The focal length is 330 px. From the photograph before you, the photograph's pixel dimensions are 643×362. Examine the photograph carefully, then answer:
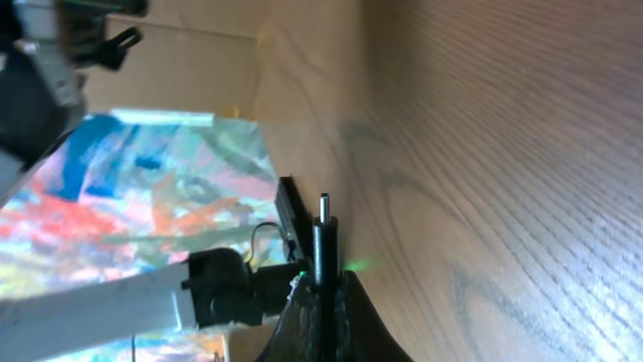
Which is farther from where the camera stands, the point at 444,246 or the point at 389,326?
the point at 389,326

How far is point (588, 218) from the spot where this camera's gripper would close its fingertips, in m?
0.14

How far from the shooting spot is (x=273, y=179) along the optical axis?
1.02 m

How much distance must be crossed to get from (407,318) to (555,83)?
200mm

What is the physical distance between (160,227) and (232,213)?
21.7 centimetres

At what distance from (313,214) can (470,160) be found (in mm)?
283

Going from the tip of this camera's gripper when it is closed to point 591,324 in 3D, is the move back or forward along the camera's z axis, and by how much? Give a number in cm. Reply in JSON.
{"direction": "forward", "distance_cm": 5.2}

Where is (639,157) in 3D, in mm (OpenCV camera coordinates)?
(129, -9, 130)

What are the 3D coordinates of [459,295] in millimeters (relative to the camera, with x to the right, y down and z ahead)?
(94, 77, 217)

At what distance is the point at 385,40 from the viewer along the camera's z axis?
0.963ft

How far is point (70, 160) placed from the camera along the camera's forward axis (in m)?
0.79

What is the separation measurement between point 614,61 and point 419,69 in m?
0.13

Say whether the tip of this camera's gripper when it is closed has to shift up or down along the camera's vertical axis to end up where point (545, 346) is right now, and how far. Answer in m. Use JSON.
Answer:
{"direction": "down", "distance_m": 0.050}

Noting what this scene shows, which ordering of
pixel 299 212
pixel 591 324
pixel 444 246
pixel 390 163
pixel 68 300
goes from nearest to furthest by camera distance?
pixel 591 324 < pixel 444 246 < pixel 390 163 < pixel 68 300 < pixel 299 212

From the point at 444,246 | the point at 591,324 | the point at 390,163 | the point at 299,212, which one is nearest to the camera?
the point at 591,324

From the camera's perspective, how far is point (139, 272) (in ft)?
3.46

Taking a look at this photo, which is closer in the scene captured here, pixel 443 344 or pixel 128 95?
pixel 443 344

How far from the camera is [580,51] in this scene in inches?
5.88

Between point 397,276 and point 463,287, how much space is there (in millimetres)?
74

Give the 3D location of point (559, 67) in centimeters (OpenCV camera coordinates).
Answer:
(11.7, -5.4, 15.8)

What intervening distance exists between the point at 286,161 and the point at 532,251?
45.1cm

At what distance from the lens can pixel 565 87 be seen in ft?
0.51

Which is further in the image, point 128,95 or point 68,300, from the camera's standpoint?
point 128,95

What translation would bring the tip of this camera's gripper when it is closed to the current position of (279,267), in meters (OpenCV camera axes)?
(-0.048, 0.076, 0.312)

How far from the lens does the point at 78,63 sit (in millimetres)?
265

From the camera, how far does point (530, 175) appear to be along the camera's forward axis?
17.1 cm

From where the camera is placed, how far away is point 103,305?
1.040ft
